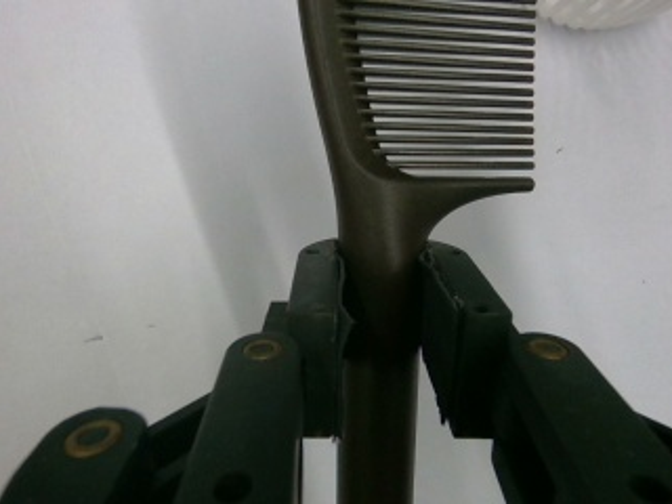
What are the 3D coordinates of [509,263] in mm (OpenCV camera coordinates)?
(69, 5, 180)

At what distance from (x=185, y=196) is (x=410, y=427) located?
112 millimetres

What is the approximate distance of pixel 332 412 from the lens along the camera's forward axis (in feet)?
0.24

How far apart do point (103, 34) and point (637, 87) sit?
0.704 feet

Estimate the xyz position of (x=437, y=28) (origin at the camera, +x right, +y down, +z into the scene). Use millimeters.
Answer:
(20, -43, 87)

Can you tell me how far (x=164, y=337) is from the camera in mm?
159

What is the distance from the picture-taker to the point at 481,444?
173 millimetres

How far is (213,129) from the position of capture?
0.544 ft

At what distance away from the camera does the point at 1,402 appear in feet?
0.49

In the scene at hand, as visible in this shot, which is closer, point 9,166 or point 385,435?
point 385,435

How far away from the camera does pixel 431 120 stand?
89mm

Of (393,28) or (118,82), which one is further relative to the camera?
(118,82)

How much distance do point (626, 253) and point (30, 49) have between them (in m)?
0.24

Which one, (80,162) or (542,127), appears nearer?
(80,162)

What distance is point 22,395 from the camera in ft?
0.50

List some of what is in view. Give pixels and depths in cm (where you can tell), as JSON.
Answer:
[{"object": "comb", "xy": [423, 95], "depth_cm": 8.8}, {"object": "basket", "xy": [599, 7]}]

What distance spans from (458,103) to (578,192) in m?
0.12

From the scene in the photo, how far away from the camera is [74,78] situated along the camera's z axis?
160 mm
